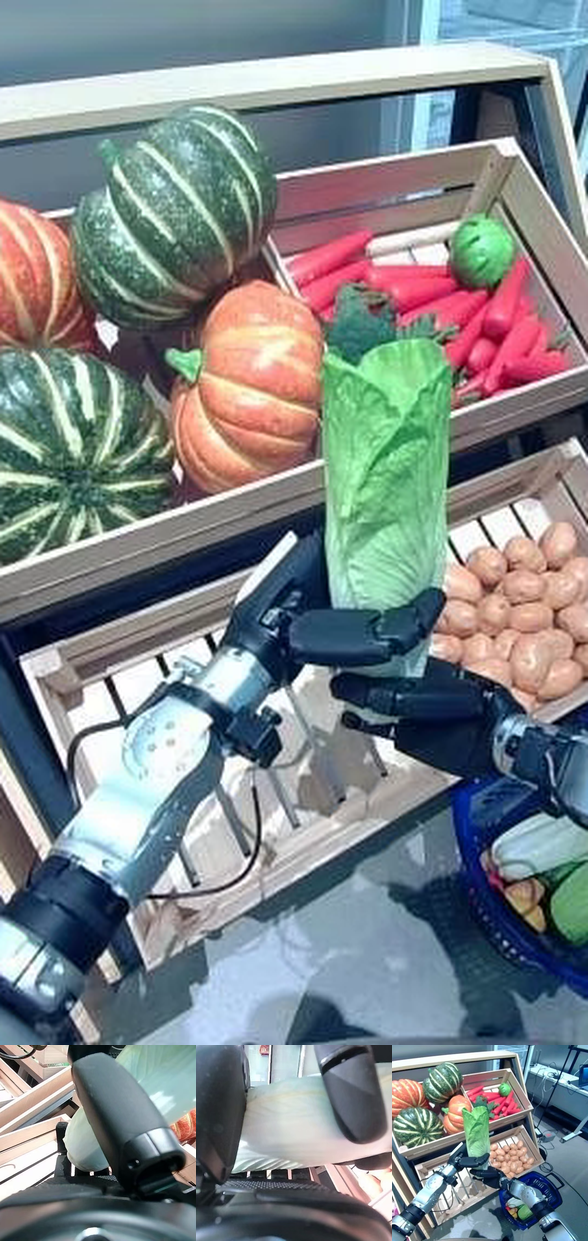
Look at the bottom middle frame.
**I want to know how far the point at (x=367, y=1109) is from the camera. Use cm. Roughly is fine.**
roughly 7 centimeters

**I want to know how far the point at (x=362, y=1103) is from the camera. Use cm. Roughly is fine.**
roughly 7 centimeters

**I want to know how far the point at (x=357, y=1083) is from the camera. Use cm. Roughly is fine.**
roughly 7 centimeters

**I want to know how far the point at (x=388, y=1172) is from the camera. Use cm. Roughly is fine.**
roughly 41 centimeters

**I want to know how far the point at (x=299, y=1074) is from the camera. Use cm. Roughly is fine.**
roughly 214 centimeters

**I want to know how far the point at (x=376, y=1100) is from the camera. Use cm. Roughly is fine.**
roughly 7 centimeters

